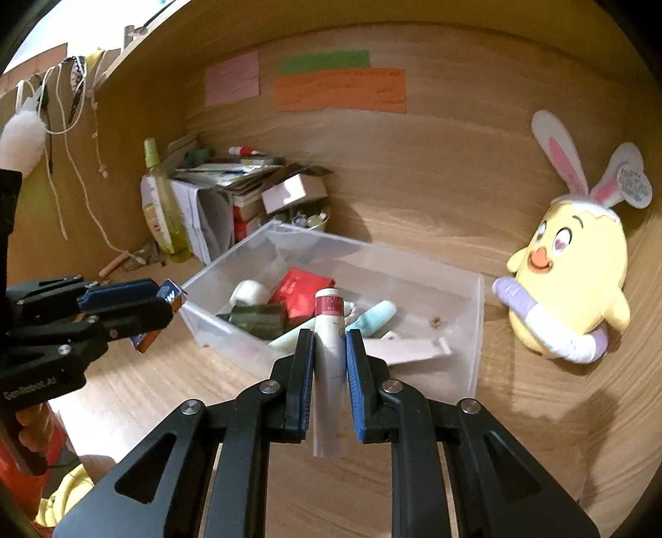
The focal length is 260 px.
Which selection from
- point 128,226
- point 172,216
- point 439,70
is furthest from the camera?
point 128,226

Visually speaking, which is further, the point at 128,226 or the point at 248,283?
the point at 128,226

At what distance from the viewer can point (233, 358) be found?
0.229 meters

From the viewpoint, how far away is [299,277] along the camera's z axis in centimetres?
29.7

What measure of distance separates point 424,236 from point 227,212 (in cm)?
29.8

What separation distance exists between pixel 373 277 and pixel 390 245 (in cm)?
12.7

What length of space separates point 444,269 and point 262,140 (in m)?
0.360

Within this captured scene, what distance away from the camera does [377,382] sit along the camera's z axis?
0.083 m

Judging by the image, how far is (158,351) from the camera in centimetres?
24.8

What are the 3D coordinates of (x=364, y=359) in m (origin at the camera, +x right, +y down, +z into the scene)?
(0.015, 0.033, 0.095)

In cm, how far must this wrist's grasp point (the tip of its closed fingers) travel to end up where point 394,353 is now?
10.6

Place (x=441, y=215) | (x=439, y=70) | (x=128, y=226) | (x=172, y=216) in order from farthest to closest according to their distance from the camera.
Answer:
(x=128, y=226) > (x=172, y=216) > (x=441, y=215) > (x=439, y=70)

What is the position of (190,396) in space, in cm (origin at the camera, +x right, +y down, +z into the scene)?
(-13.4, 12.0, 20.7)

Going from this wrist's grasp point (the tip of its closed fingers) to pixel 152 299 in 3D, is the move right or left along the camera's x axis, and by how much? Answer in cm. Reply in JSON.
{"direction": "left", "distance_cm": 9.7}

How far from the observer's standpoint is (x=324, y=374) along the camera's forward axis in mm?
108

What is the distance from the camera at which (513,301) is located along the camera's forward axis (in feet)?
0.655

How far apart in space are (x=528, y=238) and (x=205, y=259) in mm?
484

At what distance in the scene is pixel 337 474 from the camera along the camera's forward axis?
0.154m

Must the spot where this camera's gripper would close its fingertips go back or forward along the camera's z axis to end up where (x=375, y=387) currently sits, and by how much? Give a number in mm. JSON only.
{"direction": "back", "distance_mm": 49}

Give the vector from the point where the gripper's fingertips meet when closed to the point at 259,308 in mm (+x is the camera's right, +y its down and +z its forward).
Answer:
(-64, -5, 107)

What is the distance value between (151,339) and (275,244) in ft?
0.740

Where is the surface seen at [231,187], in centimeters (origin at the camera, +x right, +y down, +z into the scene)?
(-13.3, -12.3, 32.4)

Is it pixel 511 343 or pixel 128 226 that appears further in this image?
pixel 128 226

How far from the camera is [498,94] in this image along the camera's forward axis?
196 mm

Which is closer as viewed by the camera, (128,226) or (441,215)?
(441,215)

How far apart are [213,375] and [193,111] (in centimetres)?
52.1

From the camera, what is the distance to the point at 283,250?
334 millimetres
